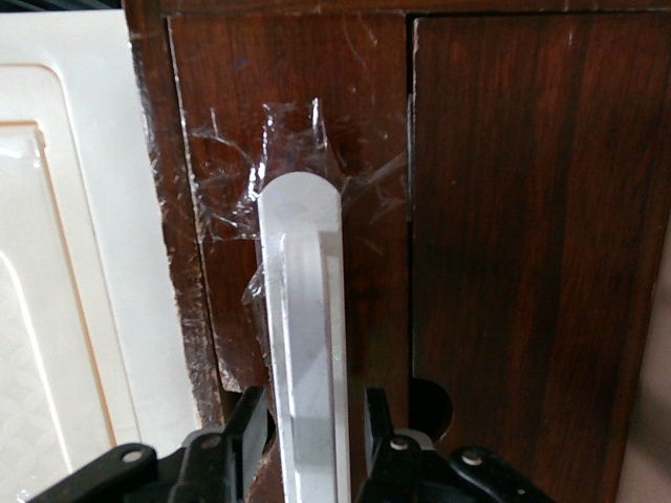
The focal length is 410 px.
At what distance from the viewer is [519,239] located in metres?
0.17

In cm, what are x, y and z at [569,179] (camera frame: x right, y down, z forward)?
(9.2, -3.1, 16.1)

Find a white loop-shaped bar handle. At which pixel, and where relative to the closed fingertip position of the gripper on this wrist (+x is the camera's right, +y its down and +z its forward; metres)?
[305,347], offset (0.001, -0.024, -0.034)

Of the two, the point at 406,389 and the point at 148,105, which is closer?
the point at 148,105

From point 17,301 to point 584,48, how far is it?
0.24m

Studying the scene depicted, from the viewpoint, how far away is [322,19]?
0.14 m

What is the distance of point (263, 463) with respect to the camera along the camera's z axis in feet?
0.61

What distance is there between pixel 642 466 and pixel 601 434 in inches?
0.95

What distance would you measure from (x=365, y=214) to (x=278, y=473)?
0.13 metres

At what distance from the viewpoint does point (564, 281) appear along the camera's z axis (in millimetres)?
174

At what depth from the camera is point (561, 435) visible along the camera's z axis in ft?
0.66

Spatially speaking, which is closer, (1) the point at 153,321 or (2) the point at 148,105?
(2) the point at 148,105

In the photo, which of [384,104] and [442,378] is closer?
[384,104]

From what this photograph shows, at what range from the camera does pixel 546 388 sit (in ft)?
0.63

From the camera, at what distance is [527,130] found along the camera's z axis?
153 millimetres

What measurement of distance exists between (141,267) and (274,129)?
79mm

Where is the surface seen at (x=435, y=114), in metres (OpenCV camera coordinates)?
(0.035, -0.052, 0.148)

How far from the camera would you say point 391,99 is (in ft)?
0.48
